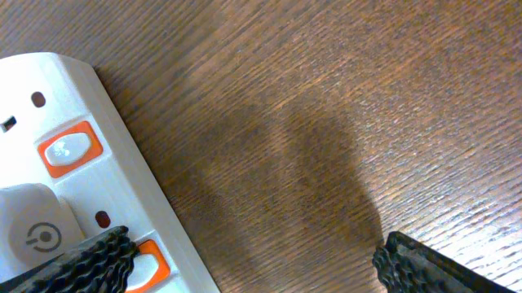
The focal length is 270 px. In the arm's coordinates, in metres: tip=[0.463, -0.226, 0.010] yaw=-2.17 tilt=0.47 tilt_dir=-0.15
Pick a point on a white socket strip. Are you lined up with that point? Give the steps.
White socket strip: pixel (111, 185)
Going straight down, the gripper lands at: (267, 227)
Offset right in the picture ≈ -0.057 m
Offset up in the picture ≈ 0.018 m
Picture right, in the arm's axes = (cos(yaw), sin(yaw)) = (cos(-2.17), sin(-2.17)) = (-0.564, -0.826)
Picture up, in the arm's axes = (-sin(yaw), cos(yaw)) = (0.826, -0.564)
Move = offset right × picture right + offset up × picture up = -0.057 × (-0.564, -0.826) + 0.018 × (0.826, -0.564) = (0.047, 0.037) m
Target = tip + move = (0.463, -0.226) + (0.047, 0.037) = (0.510, -0.189) m
Distance to move = √(0.047² + 0.037²) = 0.060 m
Lined up (within 0.02 m)? 0.060 ≥ 0.02, so no
